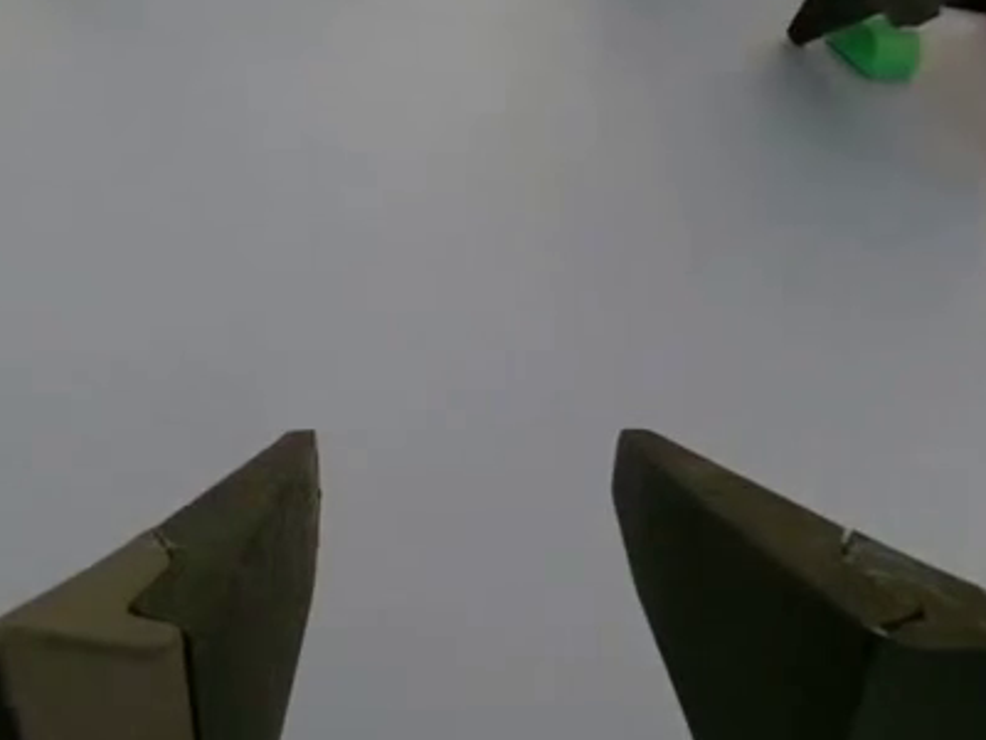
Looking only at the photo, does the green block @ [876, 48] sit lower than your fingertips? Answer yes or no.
no
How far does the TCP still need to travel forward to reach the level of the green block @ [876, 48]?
32.3 cm
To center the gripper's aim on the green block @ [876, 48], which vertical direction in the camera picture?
up
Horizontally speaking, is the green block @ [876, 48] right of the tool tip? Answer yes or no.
yes
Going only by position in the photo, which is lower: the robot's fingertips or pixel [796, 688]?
pixel [796, 688]
